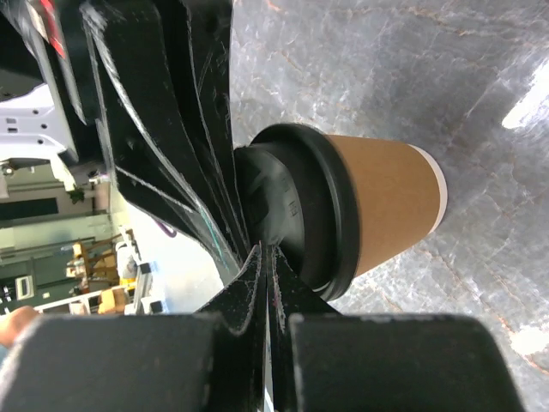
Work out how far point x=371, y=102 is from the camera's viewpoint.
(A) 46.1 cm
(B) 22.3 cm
(B) 22.3 cm
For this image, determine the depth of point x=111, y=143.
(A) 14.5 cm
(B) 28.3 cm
(A) 14.5 cm
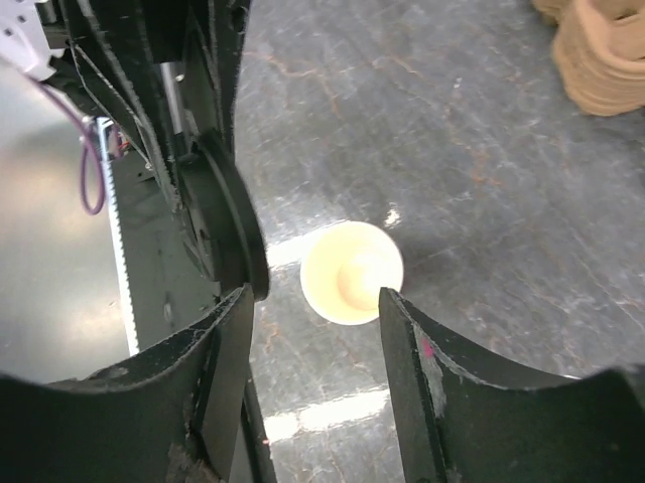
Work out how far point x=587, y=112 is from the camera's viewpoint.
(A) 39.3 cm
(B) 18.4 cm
(A) 39.3 cm
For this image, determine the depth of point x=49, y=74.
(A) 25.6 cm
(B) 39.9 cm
(B) 39.9 cm
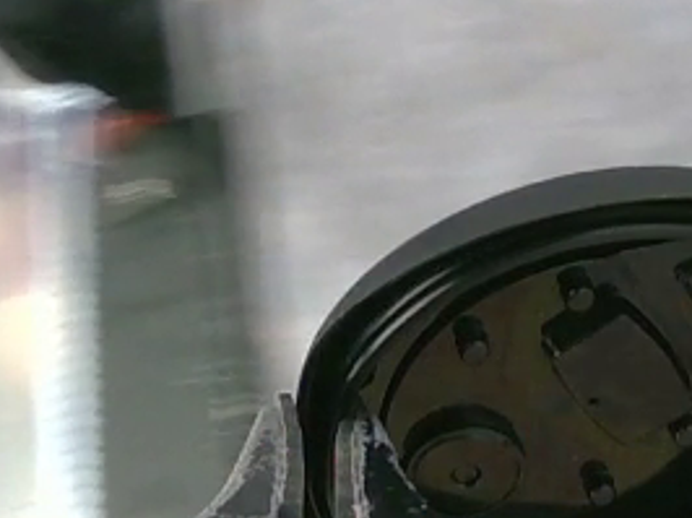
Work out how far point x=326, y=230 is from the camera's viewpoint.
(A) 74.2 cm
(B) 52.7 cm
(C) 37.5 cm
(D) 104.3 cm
(B) 52.7 cm
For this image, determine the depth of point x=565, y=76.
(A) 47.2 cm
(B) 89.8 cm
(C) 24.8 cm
(A) 47.2 cm
